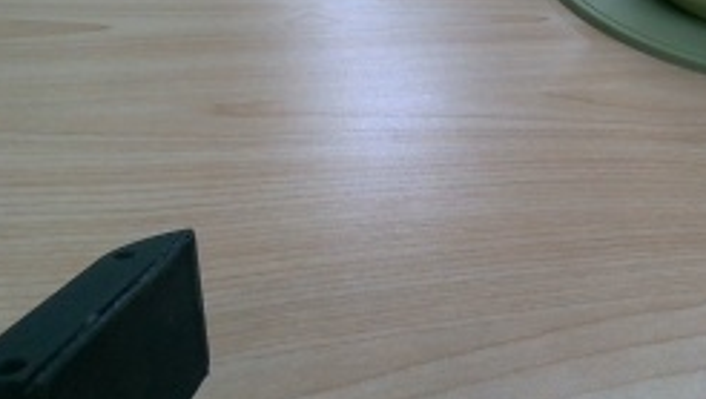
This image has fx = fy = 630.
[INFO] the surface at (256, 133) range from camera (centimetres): 19.7
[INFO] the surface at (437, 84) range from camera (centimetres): 22.4
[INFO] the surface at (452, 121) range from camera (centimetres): 20.8
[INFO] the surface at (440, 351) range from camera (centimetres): 14.3
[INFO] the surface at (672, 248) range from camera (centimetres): 17.0
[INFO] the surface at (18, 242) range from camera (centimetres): 16.1
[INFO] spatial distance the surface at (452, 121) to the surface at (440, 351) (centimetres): 9.1
